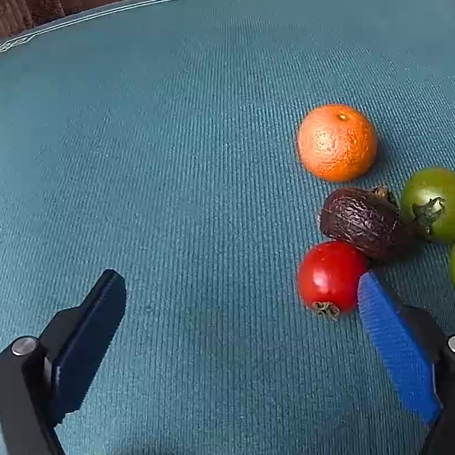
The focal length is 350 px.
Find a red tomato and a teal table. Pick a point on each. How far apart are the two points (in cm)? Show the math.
Red tomato: pixel (328, 276), depth ≈ 12.0 cm
Teal table: pixel (73, 180), depth ≈ 19.1 cm
Offset in the image plane ≈ 13.5 cm
Depth offset = 19.1 − 12.0 = 7.1 cm
Total distance = √(offset in the image plane² + depth offset²) = √(13.5² + 7.1²) = 15.3 cm
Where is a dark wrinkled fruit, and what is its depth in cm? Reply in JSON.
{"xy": [362, 222], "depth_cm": 12.1}
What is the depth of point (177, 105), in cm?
22.6
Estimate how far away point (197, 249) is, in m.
0.158
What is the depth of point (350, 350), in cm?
12.3
